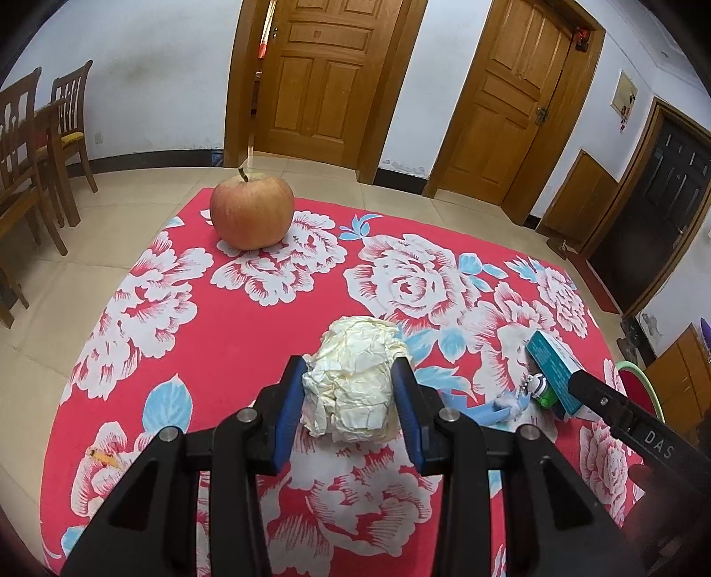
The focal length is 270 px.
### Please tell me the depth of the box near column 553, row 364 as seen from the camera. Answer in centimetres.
Depth: 16.6 centimetres.

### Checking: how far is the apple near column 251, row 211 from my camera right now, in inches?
That's 7.2 inches.

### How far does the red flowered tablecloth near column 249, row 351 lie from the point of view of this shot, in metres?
I'd say 0.157 metres.

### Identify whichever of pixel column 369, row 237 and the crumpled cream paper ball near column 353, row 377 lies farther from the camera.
The farther one is pixel column 369, row 237.

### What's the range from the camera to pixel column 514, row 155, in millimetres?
1725 millimetres or so.

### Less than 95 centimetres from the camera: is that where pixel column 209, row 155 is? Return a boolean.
False

